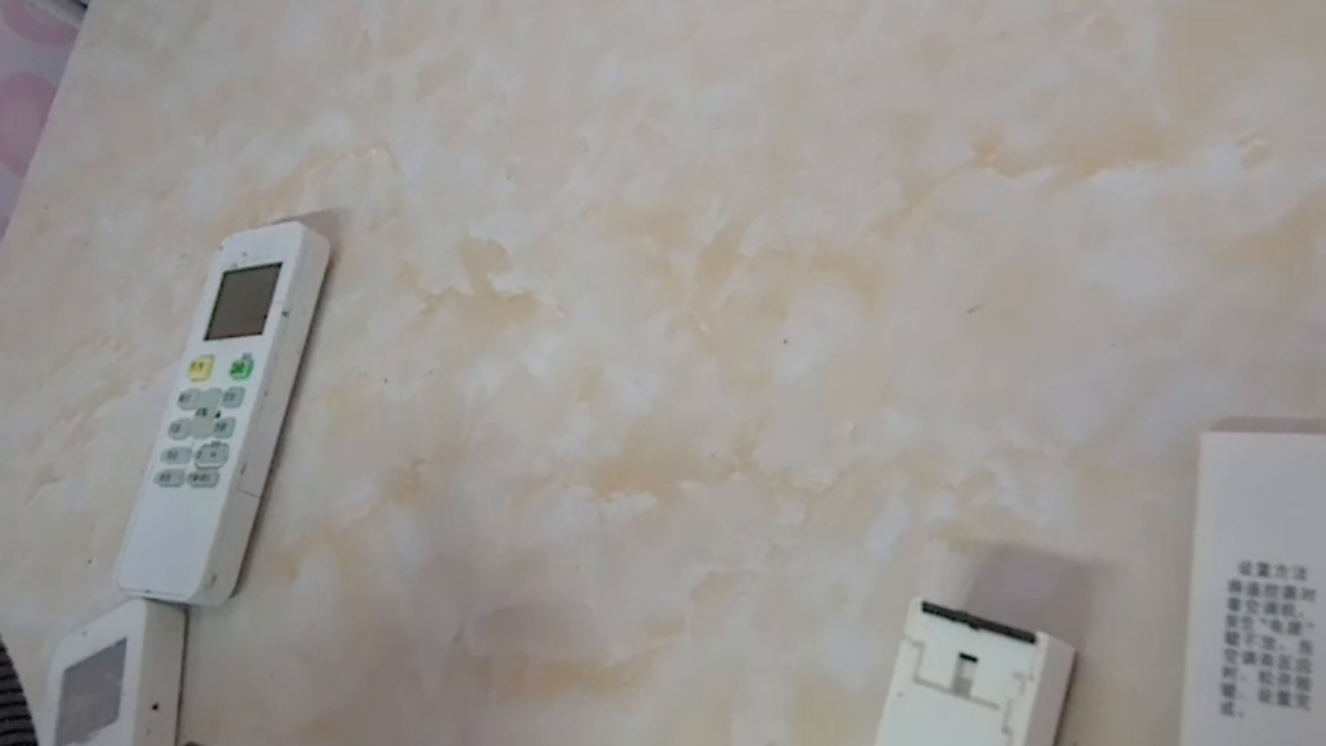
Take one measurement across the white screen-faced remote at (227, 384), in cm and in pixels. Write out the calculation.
Real size ≈ 13.1 cm
Edge pixels: (167, 601), (273, 223)
Apparent size = √((273 − 167)² + (601 − 223)²) = 393 px
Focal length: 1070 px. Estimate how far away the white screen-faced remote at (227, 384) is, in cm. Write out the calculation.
Distance from the camera = focal length × real size / apparent size = 1070 × 13.1 / 393 = 35.7 cm
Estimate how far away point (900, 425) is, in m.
0.25
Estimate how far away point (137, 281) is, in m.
0.47
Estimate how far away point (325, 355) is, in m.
0.38
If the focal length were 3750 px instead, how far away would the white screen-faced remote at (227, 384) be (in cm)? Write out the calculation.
Distance from the camera = focal length × real size / apparent size = 3750 × 13.1 / 393 = 125.0 cm
